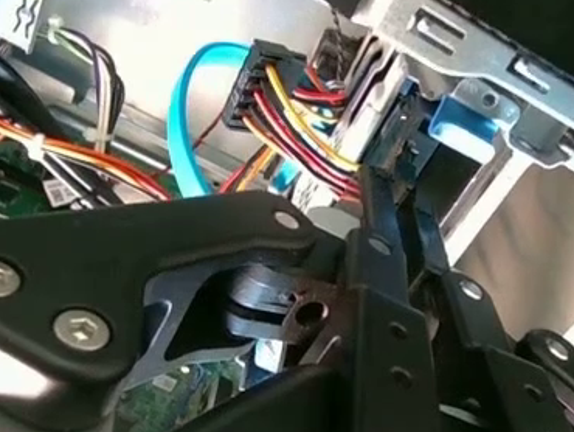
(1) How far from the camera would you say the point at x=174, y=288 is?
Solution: 9.6 cm
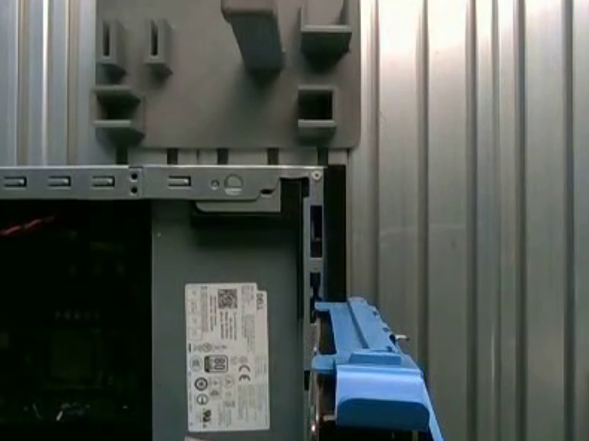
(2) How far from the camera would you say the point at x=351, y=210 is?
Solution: 46.8 cm
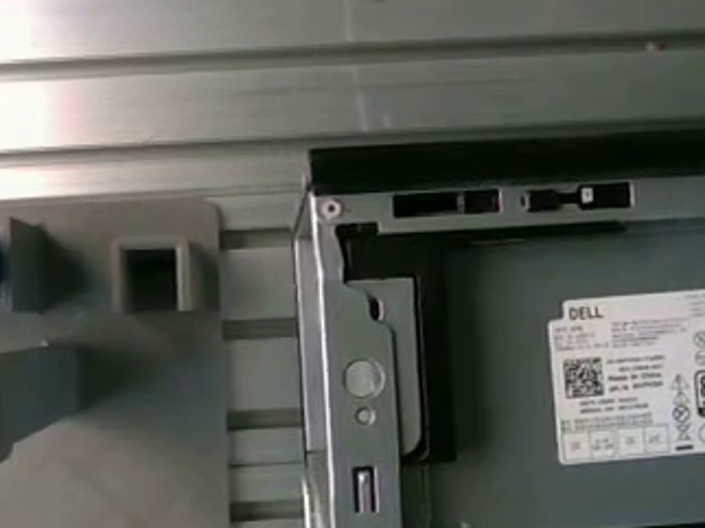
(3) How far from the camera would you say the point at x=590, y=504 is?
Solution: 22.7 cm
